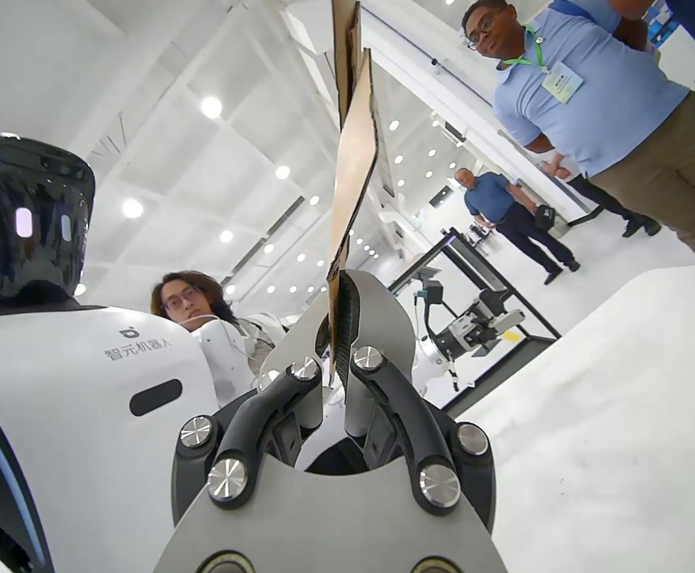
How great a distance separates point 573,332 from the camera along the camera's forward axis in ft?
2.111

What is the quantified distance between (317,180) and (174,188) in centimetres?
248.5

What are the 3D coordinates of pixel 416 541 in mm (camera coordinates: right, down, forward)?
(12, 45, 49)

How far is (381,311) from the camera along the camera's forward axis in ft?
0.357

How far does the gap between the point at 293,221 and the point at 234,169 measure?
1.681 metres

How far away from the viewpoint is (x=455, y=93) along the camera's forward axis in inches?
113.00

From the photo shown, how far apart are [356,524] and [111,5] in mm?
3522

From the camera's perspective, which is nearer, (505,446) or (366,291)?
(366,291)

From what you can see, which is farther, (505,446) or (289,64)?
(289,64)

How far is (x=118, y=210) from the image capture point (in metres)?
3.325

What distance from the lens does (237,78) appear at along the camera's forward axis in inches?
127.90

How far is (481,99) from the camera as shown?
9.508 ft

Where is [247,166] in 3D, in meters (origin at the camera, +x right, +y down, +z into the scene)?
(-1.522, -1.763, 4.186)

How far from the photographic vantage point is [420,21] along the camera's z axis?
2.841 m

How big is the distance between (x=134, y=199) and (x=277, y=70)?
2.376 m

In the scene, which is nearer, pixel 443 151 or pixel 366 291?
pixel 366 291

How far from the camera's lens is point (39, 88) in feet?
6.764
